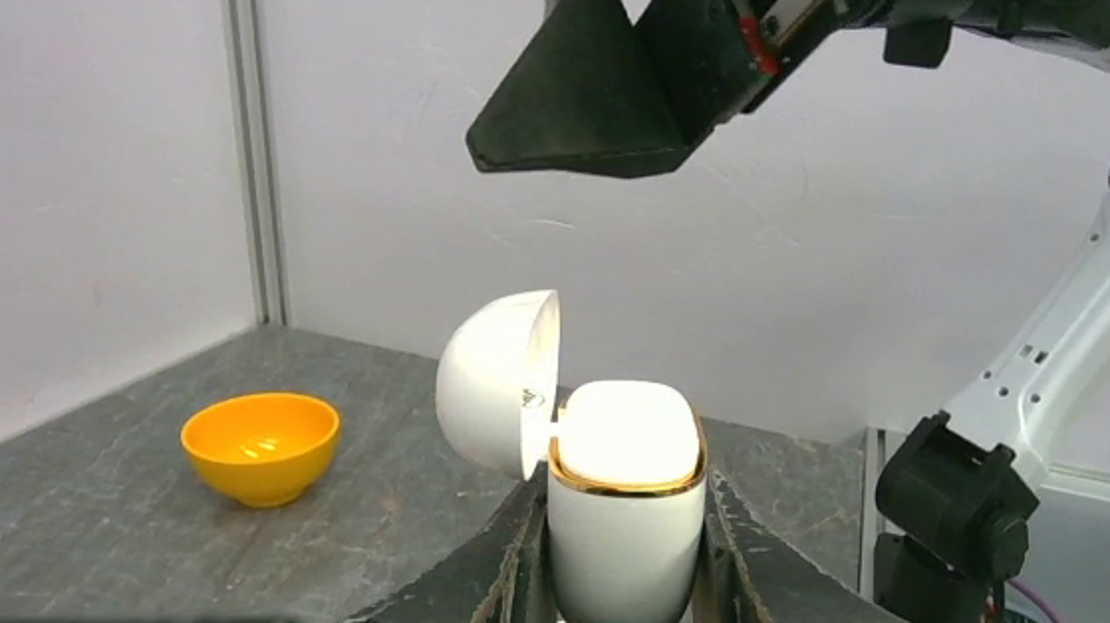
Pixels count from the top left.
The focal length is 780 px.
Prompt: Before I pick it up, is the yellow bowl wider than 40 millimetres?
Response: Yes.

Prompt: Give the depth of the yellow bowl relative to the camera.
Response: 638 millimetres or so.

